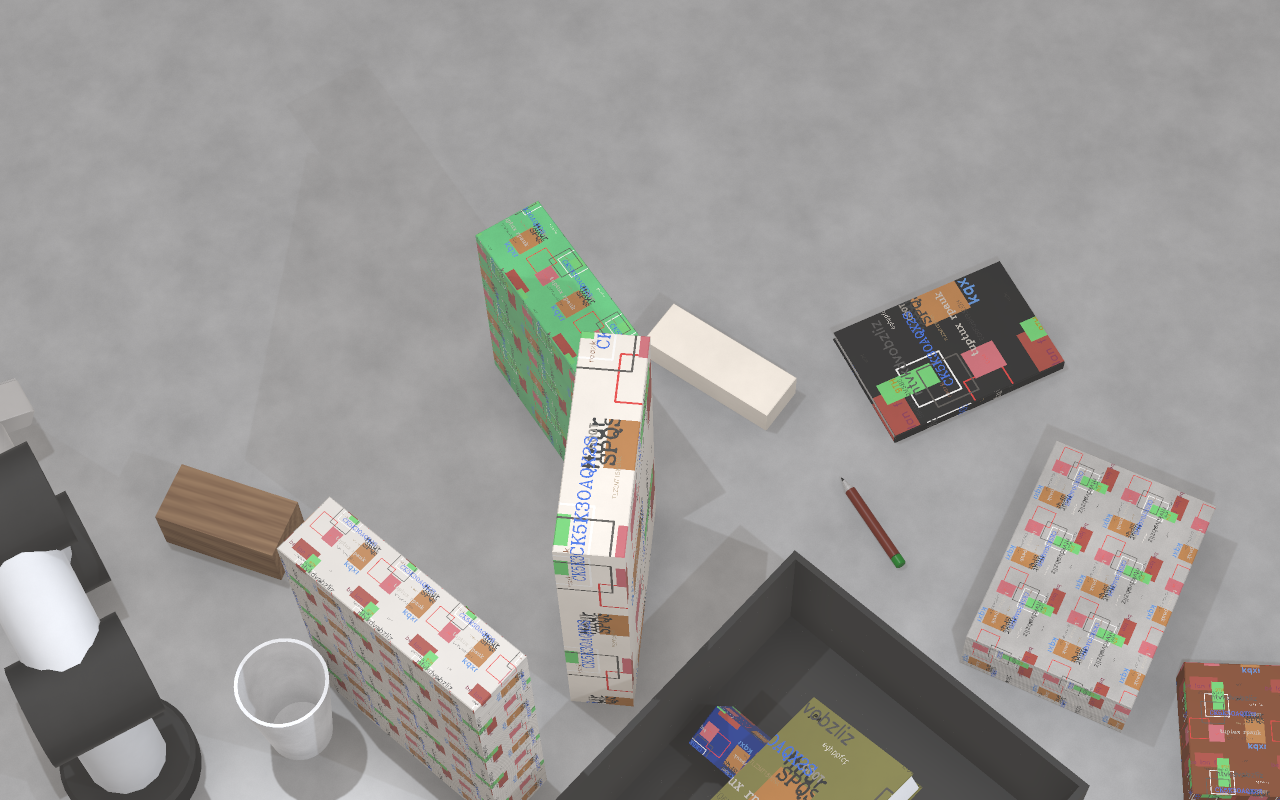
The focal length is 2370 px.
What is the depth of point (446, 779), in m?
1.956
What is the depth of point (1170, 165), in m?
2.246
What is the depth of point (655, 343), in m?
2.131
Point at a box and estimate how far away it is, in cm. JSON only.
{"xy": [415, 658], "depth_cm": 173.1}
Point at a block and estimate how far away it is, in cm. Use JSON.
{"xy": [228, 520], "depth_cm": 203.2}
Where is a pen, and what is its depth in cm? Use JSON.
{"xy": [873, 525], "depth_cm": 206.4}
